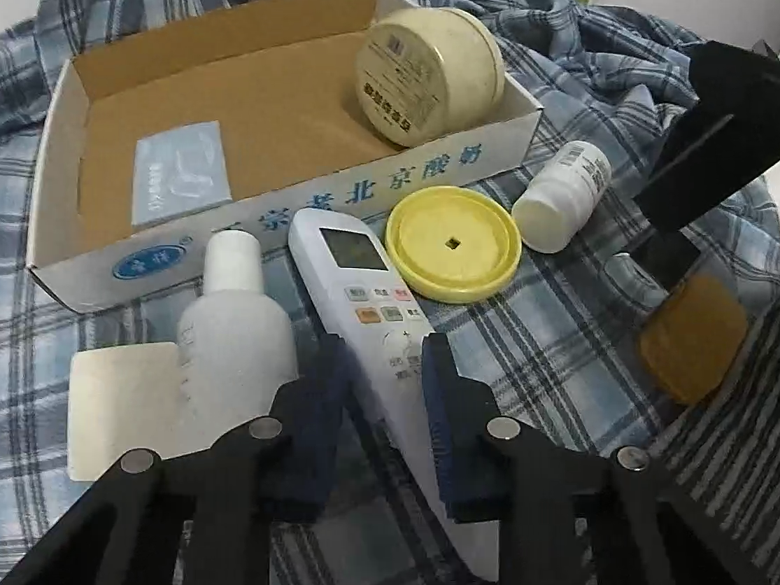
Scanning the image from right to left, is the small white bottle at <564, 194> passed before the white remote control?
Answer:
Yes
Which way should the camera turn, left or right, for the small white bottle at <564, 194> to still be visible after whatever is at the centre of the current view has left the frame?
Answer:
Right
